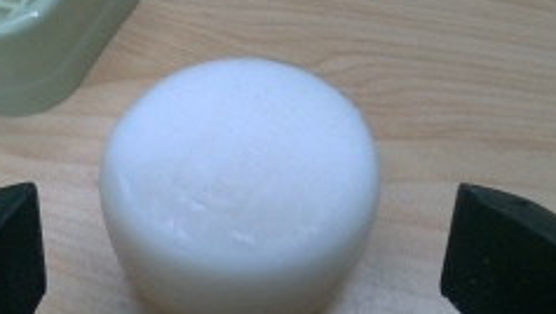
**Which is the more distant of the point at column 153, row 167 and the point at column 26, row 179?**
For the point at column 153, row 167 versus the point at column 26, row 179, the deeper object is the point at column 26, row 179.

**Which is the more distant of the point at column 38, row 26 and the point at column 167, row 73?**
For the point at column 38, row 26 versus the point at column 167, row 73, the deeper object is the point at column 167, row 73.

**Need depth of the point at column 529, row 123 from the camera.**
The point at column 529, row 123 sits 6.9 inches from the camera.

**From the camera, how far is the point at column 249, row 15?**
The point at column 249, row 15 has a depth from the camera of 7.9 inches.

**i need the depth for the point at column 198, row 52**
From the lens, the point at column 198, row 52 is about 7.3 inches away.

